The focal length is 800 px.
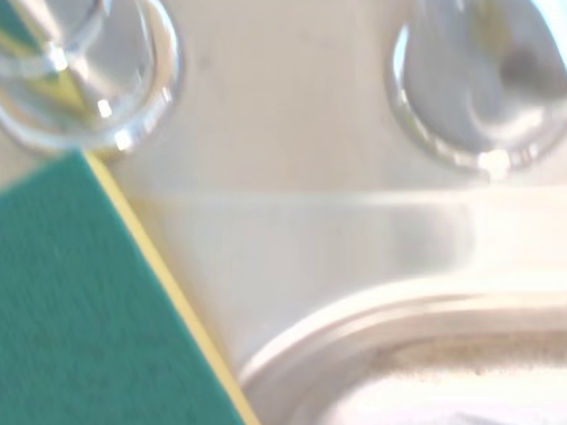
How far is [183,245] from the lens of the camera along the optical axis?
410 mm

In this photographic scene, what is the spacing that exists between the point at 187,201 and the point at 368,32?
0.418ft

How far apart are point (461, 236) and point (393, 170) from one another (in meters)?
0.048

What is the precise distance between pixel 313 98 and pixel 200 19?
0.071 m

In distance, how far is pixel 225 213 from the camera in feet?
1.348

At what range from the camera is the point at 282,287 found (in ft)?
1.331

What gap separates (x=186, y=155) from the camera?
0.414 m

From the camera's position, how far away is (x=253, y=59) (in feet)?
1.369

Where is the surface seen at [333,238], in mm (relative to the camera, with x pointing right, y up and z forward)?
(25, -13, 407)

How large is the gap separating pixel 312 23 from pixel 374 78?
4.3 centimetres

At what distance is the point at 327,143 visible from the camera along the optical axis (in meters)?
0.412

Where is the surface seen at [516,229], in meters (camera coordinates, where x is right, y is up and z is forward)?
(0.119, -0.009, 0.402)

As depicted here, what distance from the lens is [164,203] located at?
0.413 m

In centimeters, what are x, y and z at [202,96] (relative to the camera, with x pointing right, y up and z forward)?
(-4.1, 5.9, 41.7)

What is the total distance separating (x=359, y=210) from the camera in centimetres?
40.8

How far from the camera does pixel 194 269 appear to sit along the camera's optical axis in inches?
16.08

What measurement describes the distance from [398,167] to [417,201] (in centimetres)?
2.0
